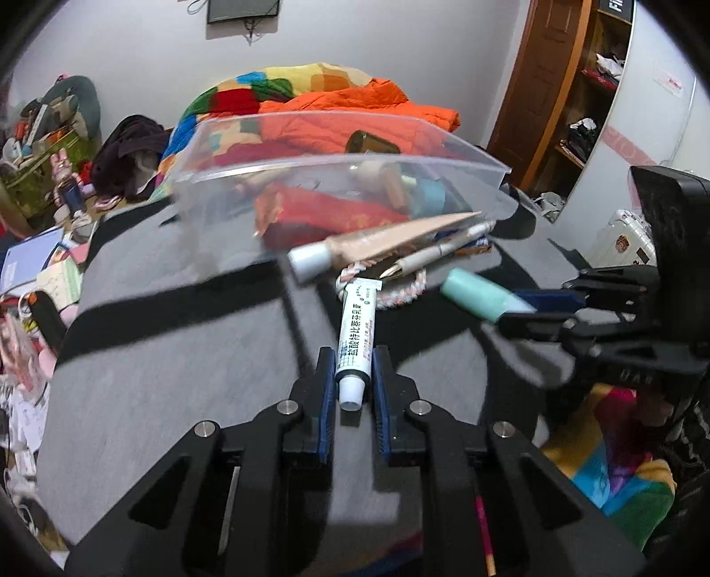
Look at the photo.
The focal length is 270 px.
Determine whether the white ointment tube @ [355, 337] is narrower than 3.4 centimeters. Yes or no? Yes.
